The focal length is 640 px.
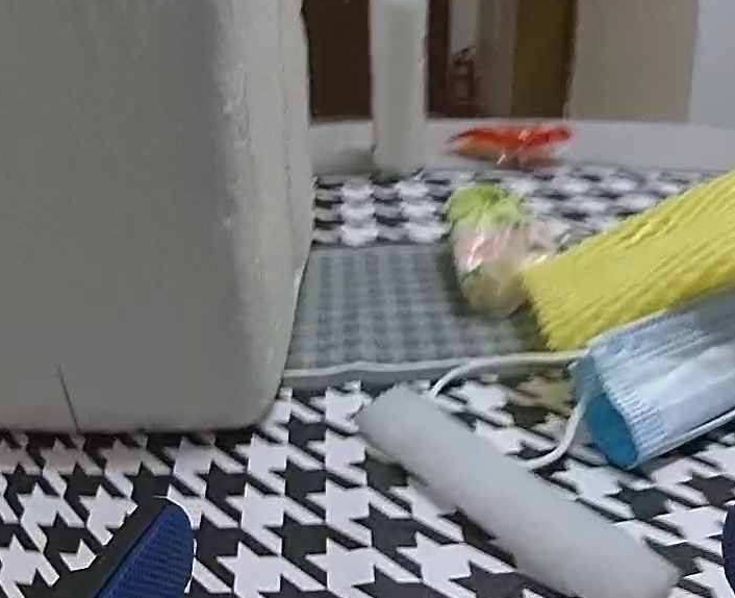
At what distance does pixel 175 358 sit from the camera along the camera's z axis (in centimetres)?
19.0

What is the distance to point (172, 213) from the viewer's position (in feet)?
0.554

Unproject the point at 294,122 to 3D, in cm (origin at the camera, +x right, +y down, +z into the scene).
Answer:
(-3.2, -7.5, 26.6)

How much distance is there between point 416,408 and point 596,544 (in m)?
0.072

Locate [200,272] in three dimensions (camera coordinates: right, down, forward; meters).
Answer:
(-0.047, -0.008, 0.177)

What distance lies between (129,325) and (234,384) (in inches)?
1.48

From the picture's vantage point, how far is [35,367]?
0.193m

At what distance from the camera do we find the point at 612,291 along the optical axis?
205 mm

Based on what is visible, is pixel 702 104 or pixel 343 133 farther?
pixel 702 104

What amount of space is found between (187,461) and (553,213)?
26.4 centimetres

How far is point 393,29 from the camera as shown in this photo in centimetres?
39.1

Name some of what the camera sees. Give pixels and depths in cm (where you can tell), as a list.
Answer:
- houndstooth mat (284,568): 15.8 cm
- white foam roll (512,503): 16.1 cm
- yellow foam net (681,243)
- white foam box (56,171): 16.2 cm

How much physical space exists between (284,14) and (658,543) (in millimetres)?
224

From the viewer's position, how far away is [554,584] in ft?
0.473

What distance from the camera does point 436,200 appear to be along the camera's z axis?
0.393 meters

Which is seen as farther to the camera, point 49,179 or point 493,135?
point 493,135

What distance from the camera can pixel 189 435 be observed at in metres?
0.207

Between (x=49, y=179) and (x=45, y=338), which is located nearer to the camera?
(x=49, y=179)
